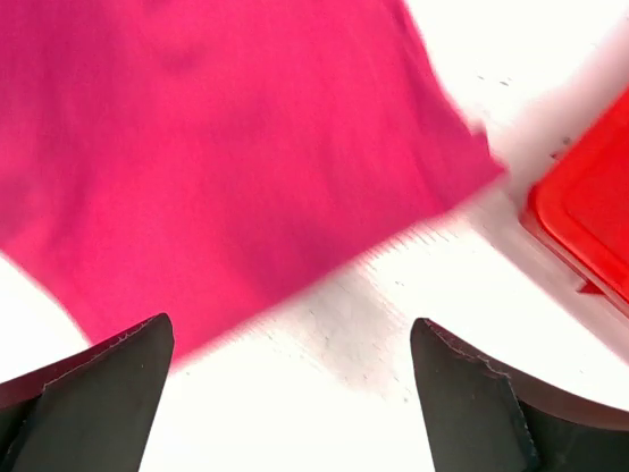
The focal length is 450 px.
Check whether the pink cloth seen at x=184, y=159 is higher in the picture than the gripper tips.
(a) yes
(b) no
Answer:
(a)
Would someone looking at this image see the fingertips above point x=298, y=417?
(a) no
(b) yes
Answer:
(b)
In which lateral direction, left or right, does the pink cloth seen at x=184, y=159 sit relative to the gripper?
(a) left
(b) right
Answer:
(a)
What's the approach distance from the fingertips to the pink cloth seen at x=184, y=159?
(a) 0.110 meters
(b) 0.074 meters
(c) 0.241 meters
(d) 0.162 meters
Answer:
(d)
